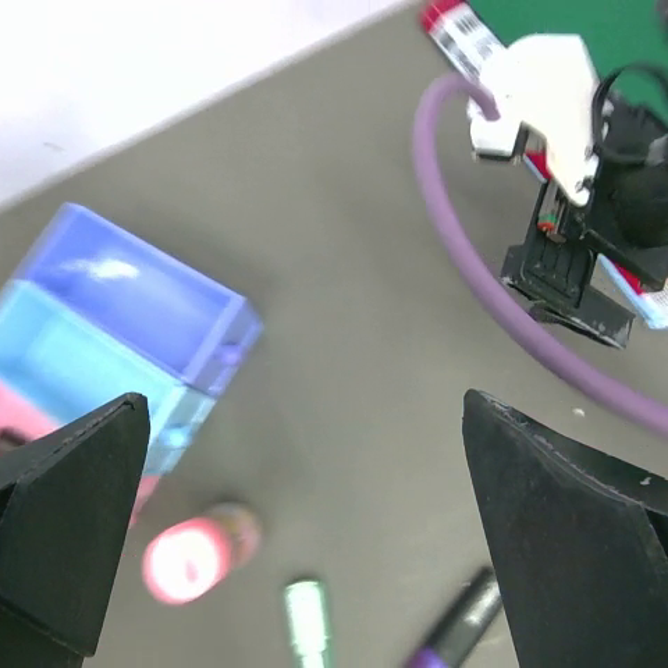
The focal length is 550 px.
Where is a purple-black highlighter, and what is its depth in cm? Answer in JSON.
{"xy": [466, 619], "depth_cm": 38.8}
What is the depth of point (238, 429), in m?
0.449
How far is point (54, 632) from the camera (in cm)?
9.6
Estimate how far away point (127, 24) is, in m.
0.416
